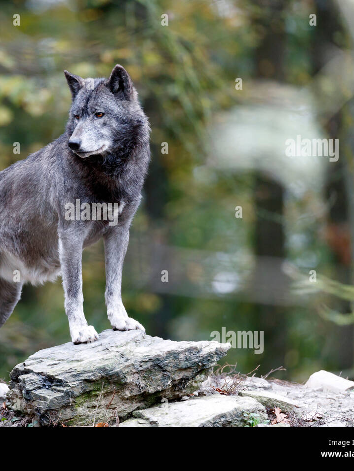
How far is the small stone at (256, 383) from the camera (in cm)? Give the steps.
Edges: (244, 382), (271, 385)
Physical size ≈ 29.3 cm
Size in pixels = √((271 − 244)² + (385 − 382)²) = 27 px
Focal length ≈ 590 px
Distance = focal length × physical size / size in pixels = 590 × 29.3 / 27 = 640.3 cm
